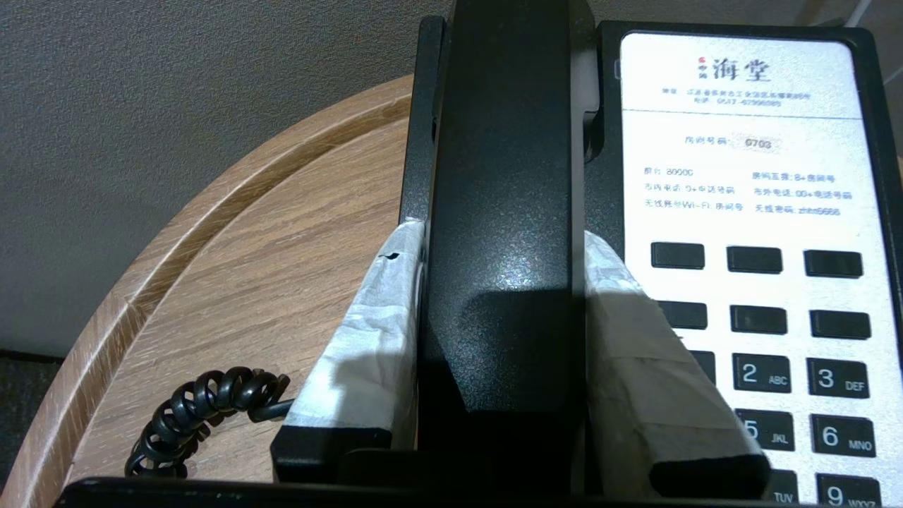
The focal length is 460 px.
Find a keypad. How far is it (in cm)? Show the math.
Pixel: (841, 432)
Edges: (813, 433), (873, 438)
Size in the image = √((873 - 813)² + (438 - 433)²) = 60 px
Actual size ≈ 1.7 cm
Distance = focal length · actual size / size in the image = 460 · 1.7 / 60 = 13.0 cm
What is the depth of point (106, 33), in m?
0.25
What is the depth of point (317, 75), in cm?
32.8
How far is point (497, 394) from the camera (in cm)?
8.7
